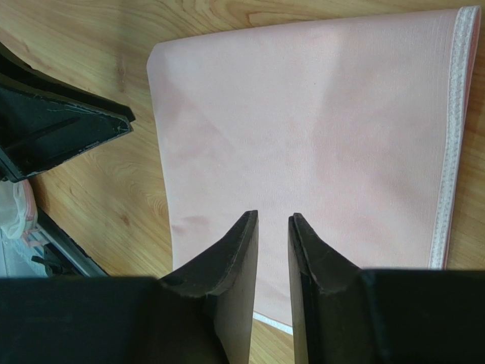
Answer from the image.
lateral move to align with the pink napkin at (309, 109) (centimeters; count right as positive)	2.6
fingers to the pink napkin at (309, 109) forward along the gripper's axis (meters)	0.100
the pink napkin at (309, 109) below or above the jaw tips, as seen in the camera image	above
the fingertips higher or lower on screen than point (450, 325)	higher
